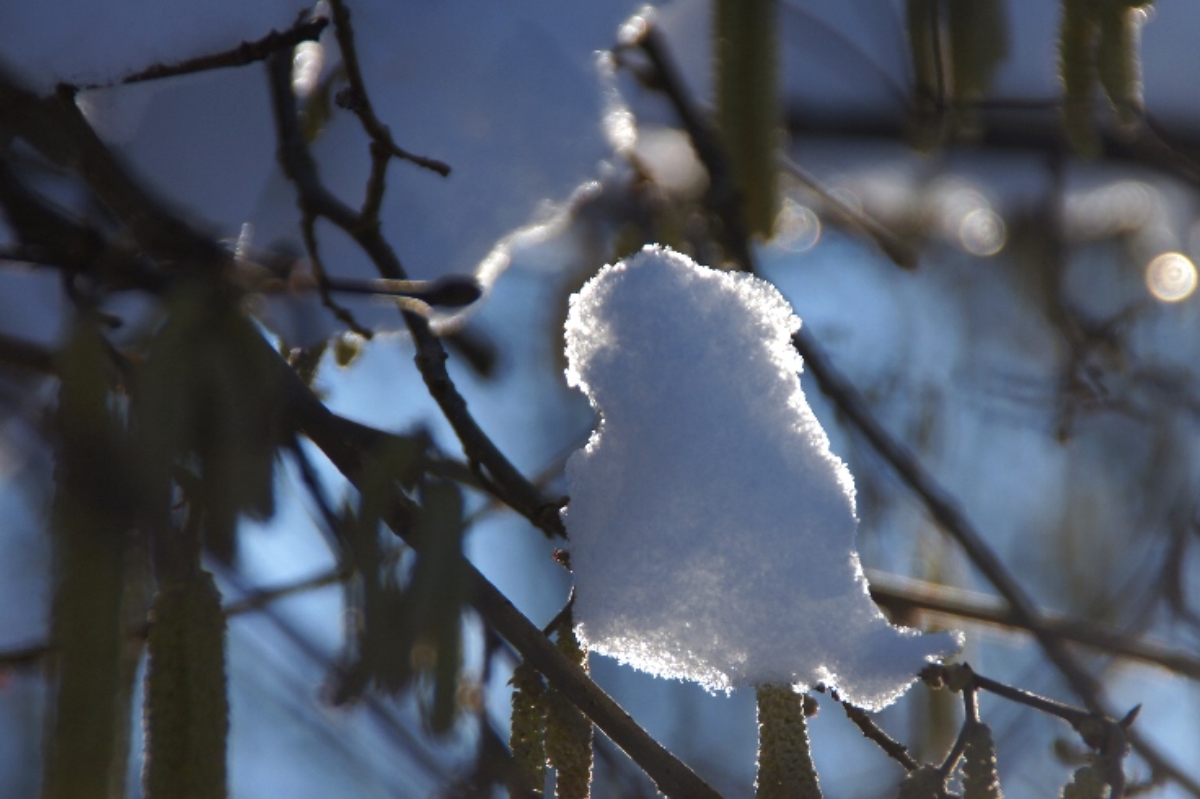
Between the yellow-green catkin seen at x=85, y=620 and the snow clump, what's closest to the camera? the yellow-green catkin
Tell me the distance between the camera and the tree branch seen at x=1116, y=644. 352mm
